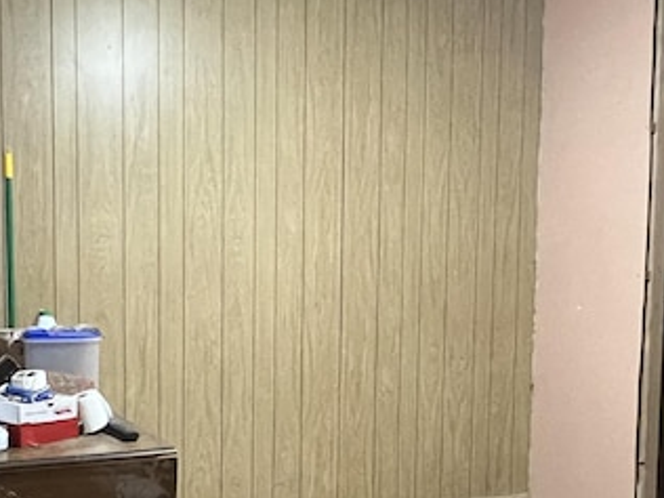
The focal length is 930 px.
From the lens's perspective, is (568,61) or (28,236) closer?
(28,236)

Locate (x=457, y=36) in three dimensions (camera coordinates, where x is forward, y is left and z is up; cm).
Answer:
(397, -54, 92)

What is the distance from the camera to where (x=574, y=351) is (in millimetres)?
4030

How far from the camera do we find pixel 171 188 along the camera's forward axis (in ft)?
11.5

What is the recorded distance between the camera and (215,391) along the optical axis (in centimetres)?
364

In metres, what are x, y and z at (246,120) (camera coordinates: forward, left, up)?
(3.61, 0.33, 0.50)

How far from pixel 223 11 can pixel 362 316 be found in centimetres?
136

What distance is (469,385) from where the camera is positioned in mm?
4133

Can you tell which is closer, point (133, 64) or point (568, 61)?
point (133, 64)

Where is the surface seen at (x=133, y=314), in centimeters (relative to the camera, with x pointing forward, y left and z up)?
(348, 73, -24)

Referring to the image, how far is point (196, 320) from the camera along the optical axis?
3586mm

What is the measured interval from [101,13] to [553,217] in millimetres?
2112

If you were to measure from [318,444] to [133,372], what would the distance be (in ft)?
2.75

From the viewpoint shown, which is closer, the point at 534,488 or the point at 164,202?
the point at 164,202

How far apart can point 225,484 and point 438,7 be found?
215 cm

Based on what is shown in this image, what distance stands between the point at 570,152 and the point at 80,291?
214 cm

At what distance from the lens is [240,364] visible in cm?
367

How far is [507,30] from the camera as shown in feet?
13.4

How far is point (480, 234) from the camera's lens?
410 centimetres

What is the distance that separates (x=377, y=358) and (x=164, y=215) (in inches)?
43.0

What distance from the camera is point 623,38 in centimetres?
375
